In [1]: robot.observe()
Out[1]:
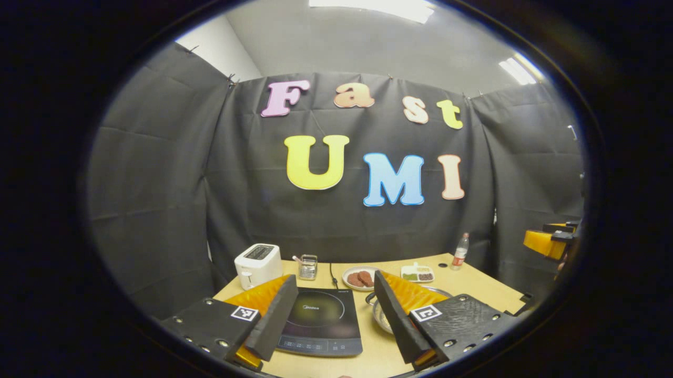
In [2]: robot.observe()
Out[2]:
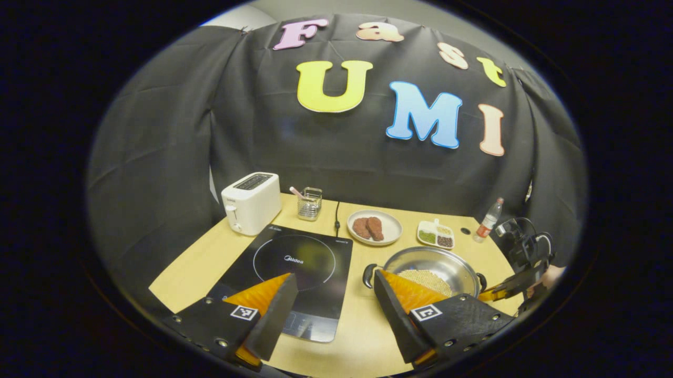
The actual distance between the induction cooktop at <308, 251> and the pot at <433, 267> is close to 390 mm.
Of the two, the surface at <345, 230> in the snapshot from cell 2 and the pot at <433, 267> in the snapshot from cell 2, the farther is the surface at <345, 230> in the snapshot from cell 2.
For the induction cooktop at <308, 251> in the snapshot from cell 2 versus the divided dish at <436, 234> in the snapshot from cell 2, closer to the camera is the induction cooktop.
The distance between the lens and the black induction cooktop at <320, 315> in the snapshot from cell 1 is 399 mm.
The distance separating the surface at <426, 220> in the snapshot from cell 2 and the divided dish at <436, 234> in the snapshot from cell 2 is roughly 140 mm.
